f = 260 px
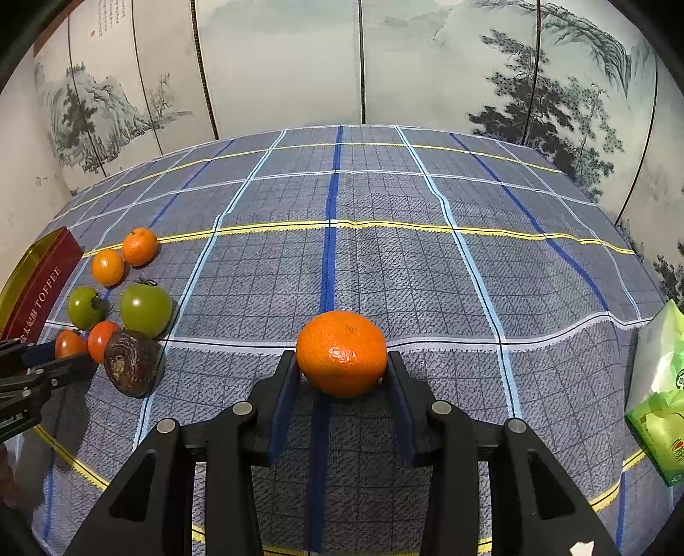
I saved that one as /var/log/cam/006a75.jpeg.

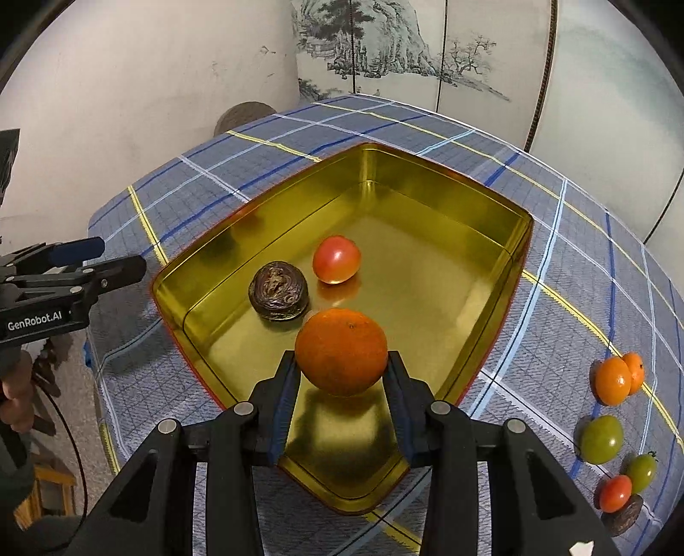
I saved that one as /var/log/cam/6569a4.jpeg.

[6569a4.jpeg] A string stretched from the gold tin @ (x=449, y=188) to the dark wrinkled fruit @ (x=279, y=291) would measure 17 cm.
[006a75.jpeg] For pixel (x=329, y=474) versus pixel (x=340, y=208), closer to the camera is pixel (x=329, y=474).
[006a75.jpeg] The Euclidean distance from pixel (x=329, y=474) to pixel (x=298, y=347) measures 6 cm.
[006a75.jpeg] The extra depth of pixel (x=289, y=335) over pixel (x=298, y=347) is 3 cm.
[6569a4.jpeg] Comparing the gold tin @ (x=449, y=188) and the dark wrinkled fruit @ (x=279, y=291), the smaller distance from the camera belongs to the dark wrinkled fruit.
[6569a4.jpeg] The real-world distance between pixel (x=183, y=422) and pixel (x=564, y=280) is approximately 33 cm.
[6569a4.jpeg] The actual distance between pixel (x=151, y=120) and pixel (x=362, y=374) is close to 165 cm.
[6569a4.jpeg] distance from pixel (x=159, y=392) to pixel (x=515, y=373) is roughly 25 cm
